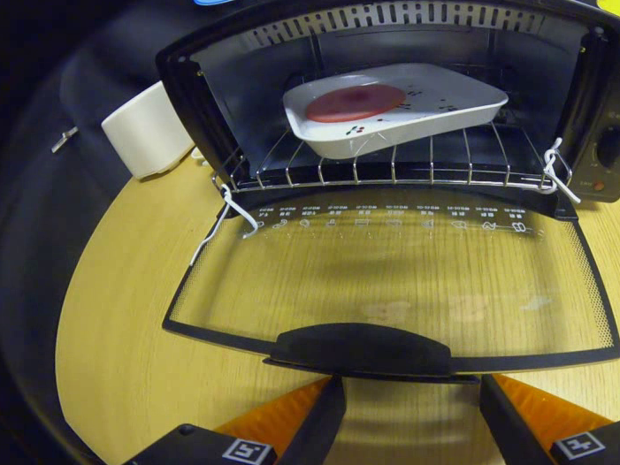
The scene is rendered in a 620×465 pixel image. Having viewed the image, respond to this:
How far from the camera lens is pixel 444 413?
11.8cm

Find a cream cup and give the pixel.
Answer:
(148, 129)

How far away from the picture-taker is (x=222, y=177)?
229 millimetres

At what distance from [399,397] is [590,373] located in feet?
0.41

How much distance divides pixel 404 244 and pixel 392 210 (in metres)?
0.04

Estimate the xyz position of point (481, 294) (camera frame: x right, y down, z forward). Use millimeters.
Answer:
(104, 44, 152)

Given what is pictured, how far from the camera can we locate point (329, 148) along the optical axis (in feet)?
0.57

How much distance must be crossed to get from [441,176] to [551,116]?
0.328 ft

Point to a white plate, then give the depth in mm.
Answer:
[396, 111], 181 mm

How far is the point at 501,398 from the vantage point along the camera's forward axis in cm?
8.3

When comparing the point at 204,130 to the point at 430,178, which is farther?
the point at 204,130

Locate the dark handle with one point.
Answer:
(363, 351)

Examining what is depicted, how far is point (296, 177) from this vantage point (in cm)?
20.7

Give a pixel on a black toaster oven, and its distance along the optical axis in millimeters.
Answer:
[618,120], 85 millimeters

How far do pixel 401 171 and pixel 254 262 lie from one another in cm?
13.4

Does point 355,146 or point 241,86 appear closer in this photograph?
point 355,146

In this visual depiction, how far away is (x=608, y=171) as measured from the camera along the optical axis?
0.12 meters

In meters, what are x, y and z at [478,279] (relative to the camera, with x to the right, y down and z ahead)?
(0.106, 0.034, 0.159)

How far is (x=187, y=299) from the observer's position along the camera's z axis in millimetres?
231

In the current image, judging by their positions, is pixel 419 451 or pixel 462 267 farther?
pixel 462 267

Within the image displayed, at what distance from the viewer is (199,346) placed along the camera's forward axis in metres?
0.20

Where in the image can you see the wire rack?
(406, 165)
